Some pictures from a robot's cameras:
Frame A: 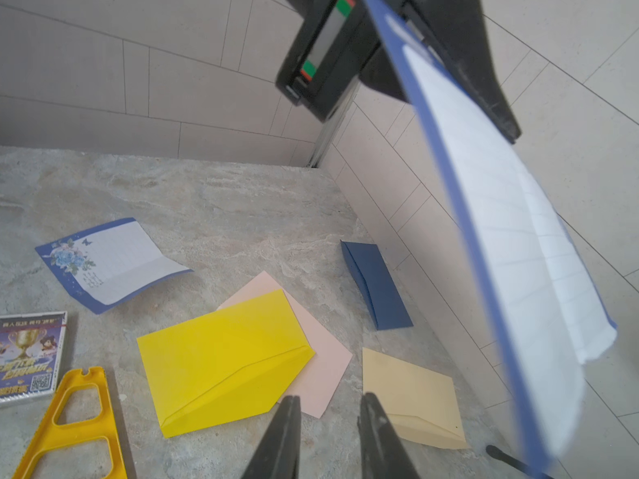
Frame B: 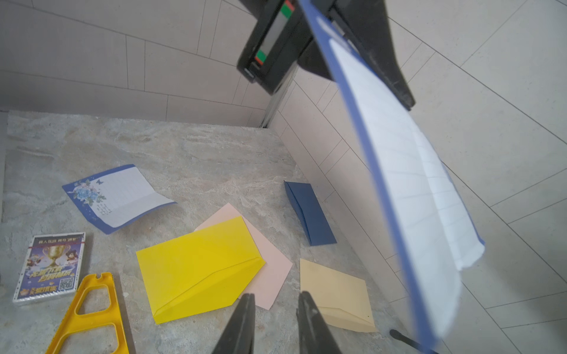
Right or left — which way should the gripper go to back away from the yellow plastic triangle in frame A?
Right

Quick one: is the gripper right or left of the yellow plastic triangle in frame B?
Right

